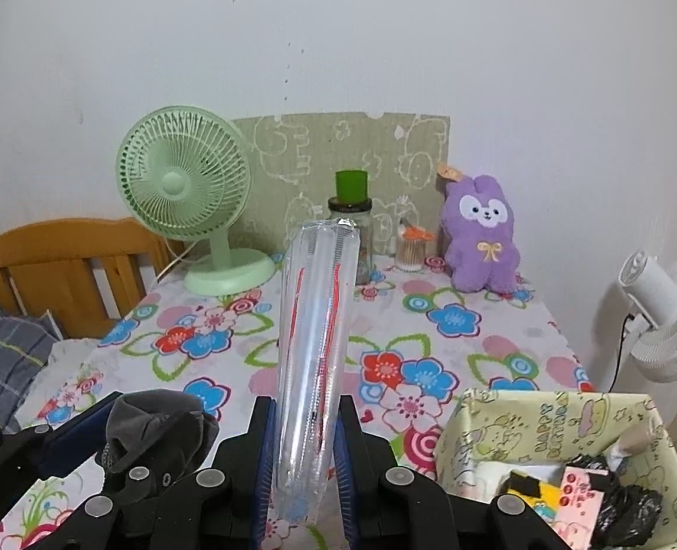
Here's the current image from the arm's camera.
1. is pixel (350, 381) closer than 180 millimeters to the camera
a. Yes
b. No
b. No
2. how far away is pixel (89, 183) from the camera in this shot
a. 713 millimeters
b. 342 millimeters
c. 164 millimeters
a. 713 millimeters
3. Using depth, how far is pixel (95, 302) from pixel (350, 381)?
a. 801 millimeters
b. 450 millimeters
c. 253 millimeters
a. 801 millimeters
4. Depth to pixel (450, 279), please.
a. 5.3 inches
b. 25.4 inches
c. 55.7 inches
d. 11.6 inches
b. 25.4 inches
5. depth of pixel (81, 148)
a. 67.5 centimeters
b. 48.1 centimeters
a. 67.5 centimeters
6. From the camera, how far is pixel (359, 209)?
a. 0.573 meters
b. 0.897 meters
a. 0.573 meters
